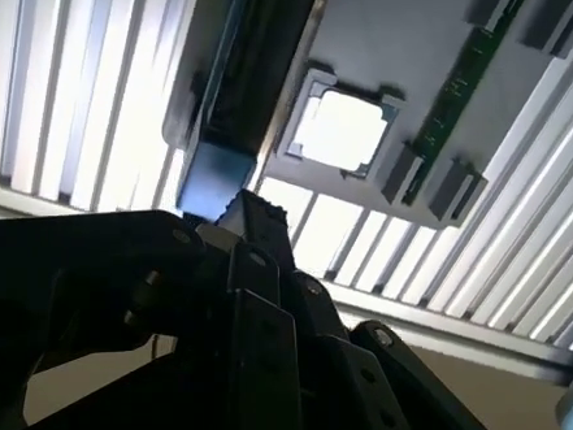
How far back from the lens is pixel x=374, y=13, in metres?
Pixel x=374, y=13 sits about 0.297 m away.
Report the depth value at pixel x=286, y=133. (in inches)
About 12.2 in.
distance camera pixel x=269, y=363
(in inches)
Close to 3.3 in.
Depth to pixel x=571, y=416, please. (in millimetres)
That's 428 mm.
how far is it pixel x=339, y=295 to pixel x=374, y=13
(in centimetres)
~19.9 cm
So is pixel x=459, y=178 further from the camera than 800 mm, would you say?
Nope.
